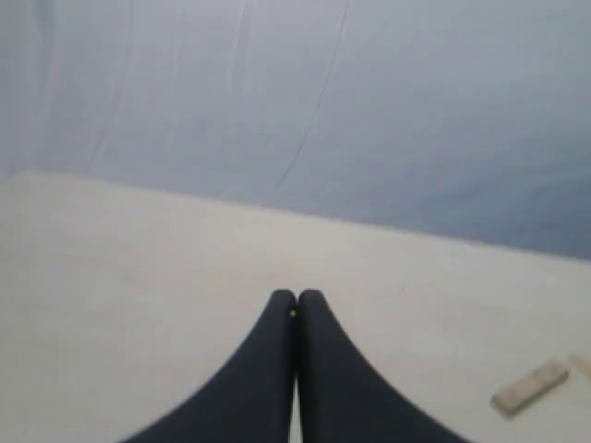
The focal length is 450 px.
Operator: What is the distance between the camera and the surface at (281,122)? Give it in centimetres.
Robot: Around 78.8 cm.
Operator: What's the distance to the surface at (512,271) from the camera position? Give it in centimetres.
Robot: Around 65.9 cm.
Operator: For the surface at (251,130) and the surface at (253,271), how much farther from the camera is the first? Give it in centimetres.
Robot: Around 24.0 cm.
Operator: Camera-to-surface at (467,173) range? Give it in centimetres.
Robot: Around 81.1 cm.
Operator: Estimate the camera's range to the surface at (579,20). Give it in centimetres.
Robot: Around 72.0 cm.
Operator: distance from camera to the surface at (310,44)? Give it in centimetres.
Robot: Around 74.8 cm.
